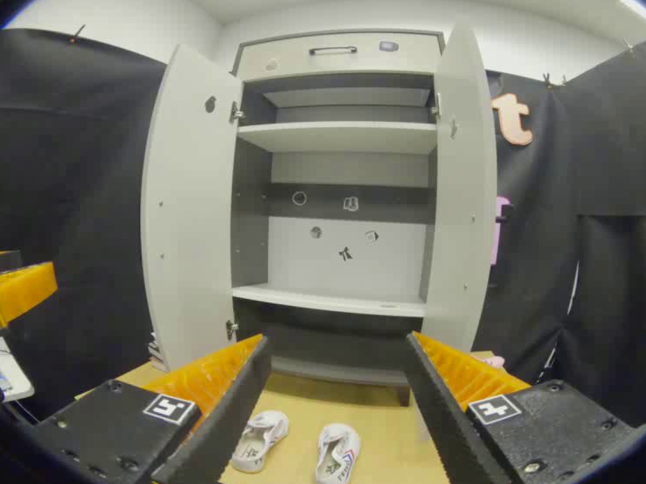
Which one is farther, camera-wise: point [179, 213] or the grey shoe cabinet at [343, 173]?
The grey shoe cabinet at [343, 173]
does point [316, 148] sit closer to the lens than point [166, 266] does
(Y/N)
N
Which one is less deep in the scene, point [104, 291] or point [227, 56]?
Point [104, 291]
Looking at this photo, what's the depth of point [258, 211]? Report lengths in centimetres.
80 cm
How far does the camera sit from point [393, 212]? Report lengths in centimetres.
80 cm
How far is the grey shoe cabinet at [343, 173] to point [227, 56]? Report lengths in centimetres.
137 cm
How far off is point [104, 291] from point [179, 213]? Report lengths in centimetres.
88 cm
